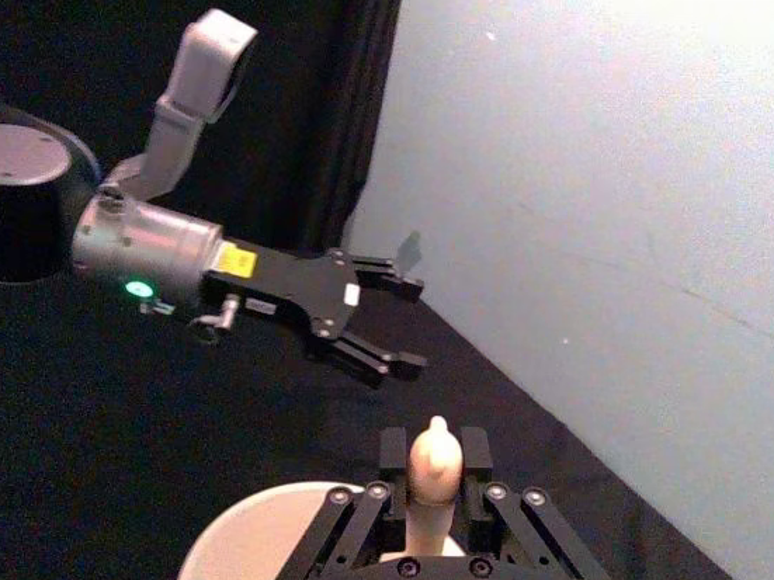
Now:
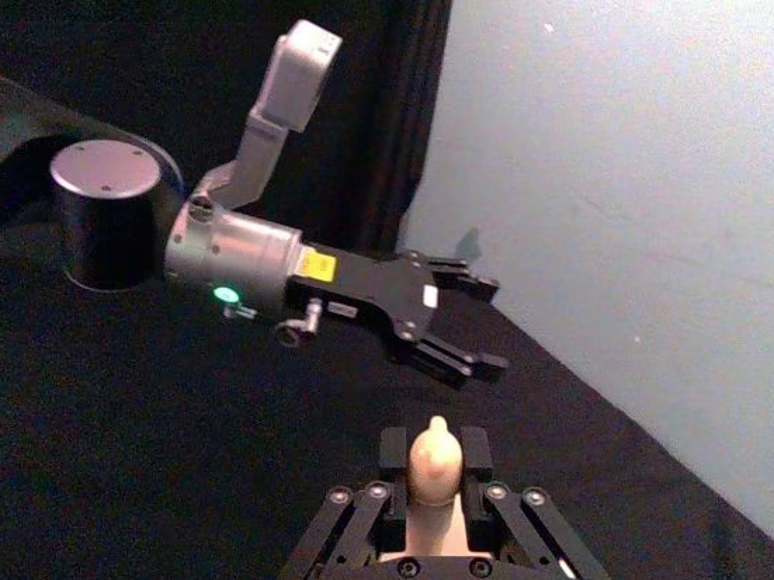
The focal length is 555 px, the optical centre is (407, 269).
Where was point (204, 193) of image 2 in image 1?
[114, 183]
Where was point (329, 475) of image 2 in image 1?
[246, 474]
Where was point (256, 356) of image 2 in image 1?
[180, 354]
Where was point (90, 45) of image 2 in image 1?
[17, 28]
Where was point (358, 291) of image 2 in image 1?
[278, 288]
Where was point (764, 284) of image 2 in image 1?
[679, 289]
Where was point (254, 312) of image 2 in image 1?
[172, 308]
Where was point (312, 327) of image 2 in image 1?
[226, 324]
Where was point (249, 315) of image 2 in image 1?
[166, 311]
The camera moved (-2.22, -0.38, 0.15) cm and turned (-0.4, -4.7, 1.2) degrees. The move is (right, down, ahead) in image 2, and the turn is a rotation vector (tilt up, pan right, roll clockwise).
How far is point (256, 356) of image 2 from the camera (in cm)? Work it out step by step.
In image 1: (180, 354)
Lens distortion: small
Without the rotation = (180, 354) rotated by (0.4, 4.7, -1.2) degrees = (233, 352)
Parallax in x = 233 - 256 = -23 px
Pixels from centre = 233 - 407 = -174 px
Depth = (focal length · move right - pixels from centre · move ahead) / parallax = (555 · (-2.22) - (-174) · 0.15) / (-23) = (-1232.1 - (-26.1)) / (-23) = -1206 / (-23) = 52.4 cm
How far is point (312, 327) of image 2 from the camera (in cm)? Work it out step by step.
In image 1: (226, 324)
Lens distortion: small
Without the rotation = (226, 324) rotated by (0.4, 4.7, -1.2) degrees = (276, 322)
Parallax in x = 276 - 312 = -36 px
Pixels from centre = 276 - 407 = -131 px
Depth = (focal length · move right - pixels from centre · move ahead) / parallax = (555 · (-2.22) - (-131) · 0.15) / (-36) = (-1232.1 - (-19.65)) / (-36) = -1212.45 / (-36) = 33.7 cm
